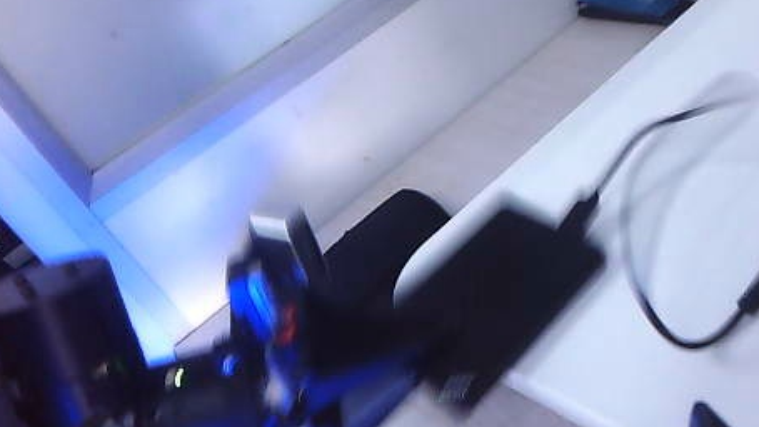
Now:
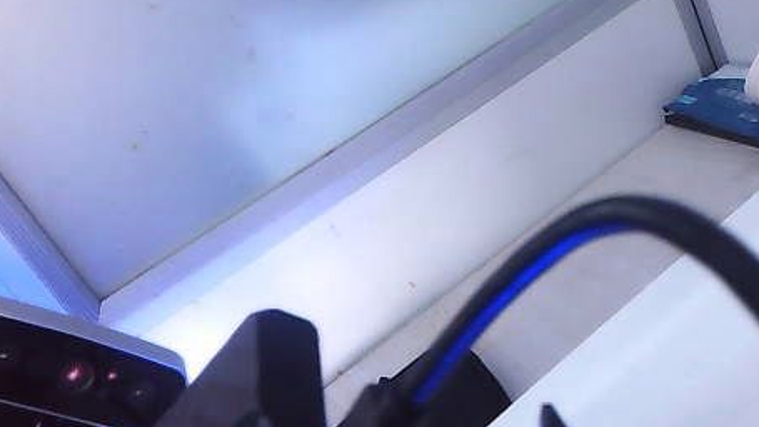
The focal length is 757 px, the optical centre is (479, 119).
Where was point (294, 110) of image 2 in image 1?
[252, 4]
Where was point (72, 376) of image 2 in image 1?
moved
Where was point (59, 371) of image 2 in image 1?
moved
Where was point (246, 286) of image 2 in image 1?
[219, 159]
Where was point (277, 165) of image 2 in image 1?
[241, 54]
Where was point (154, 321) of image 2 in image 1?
[140, 190]
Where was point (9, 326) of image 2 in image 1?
moved
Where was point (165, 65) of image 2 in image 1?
out of view
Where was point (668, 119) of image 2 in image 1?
[581, 12]
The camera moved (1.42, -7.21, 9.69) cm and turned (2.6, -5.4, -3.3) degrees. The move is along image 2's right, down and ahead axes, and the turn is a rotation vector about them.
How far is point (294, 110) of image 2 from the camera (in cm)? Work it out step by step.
Same point in image 1: (252, 4)
Lens distortion: small
With the camera's turn undone = (252, 4) rotated by (-2.6, 5.4, 3.3) degrees = (335, 31)
Shift in y = 31 − 110 = -79 px
Pixels from centre = 31 − 119 = -88 px
Depth = (focal length × move down − pixels from centre × move ahead) / shift = (757 × (-7.21) − (-88) × 9.69) / (-79) = (-5457.97 − (-852.72)) / (-79) = -4605.25 / (-79) = 58.3 cm
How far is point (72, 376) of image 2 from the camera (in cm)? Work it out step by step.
Same point in image 1: it moved, so can't triangulate
Estimated depth ≈ 21.9 cm
